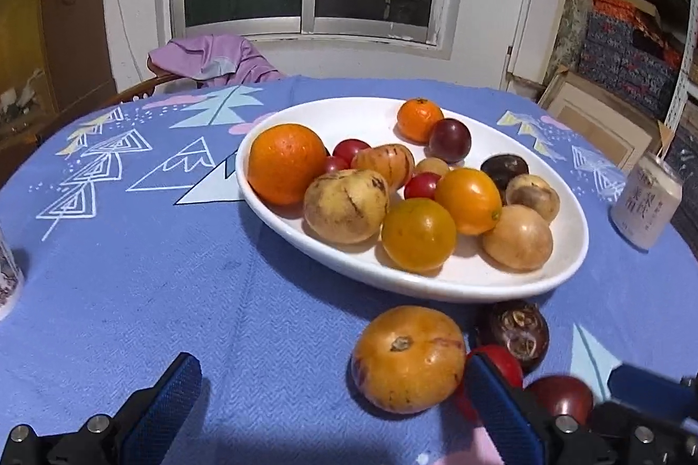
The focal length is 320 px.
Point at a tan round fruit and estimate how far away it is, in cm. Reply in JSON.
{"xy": [347, 203], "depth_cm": 15.3}
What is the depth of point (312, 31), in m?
1.06
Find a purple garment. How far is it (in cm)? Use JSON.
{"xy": [224, 59], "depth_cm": 77.3}
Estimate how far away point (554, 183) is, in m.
0.22
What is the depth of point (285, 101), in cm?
35.2
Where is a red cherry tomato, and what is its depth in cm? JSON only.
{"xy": [422, 184], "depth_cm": 18.8}
